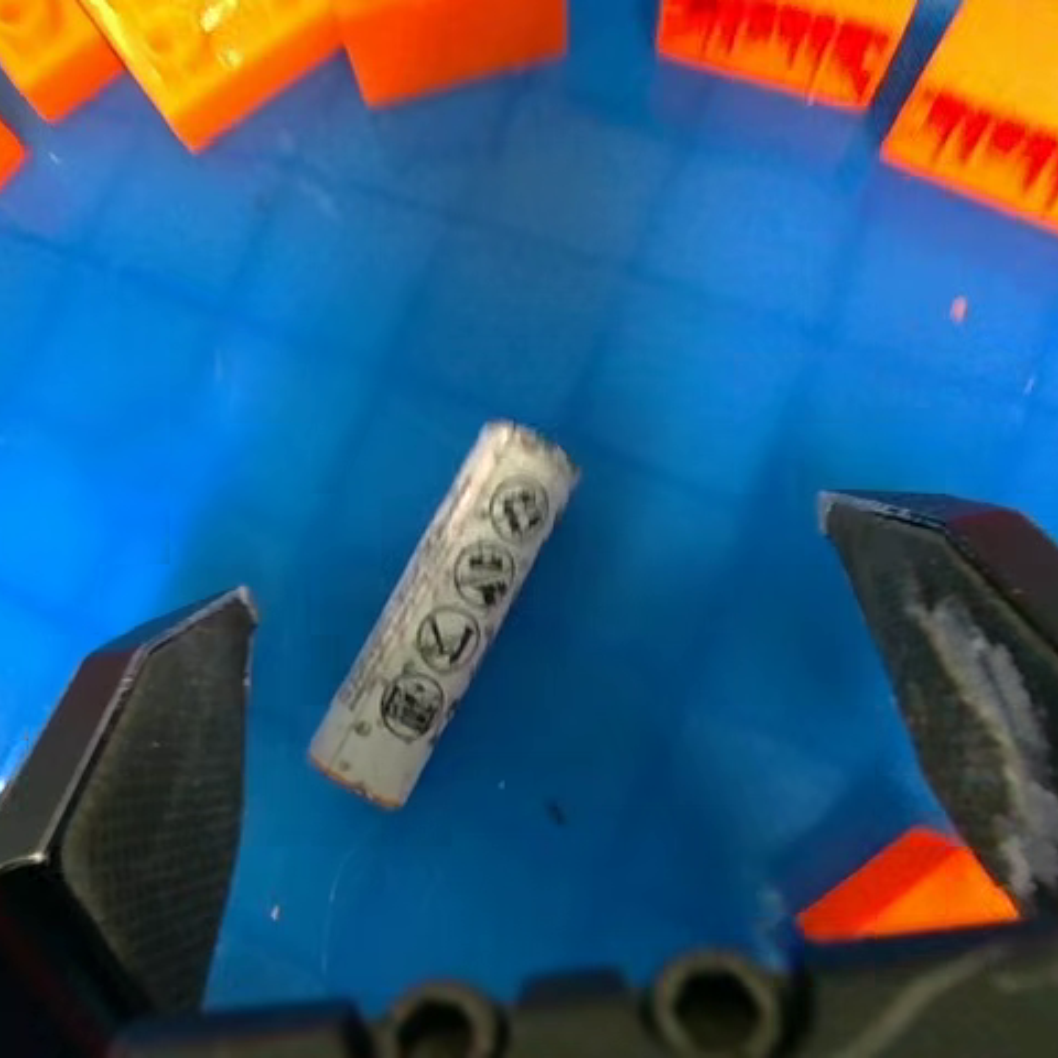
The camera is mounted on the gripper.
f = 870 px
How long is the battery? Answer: 53 millimetres
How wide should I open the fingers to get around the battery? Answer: 14 millimetres
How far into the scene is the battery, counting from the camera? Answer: 115 millimetres
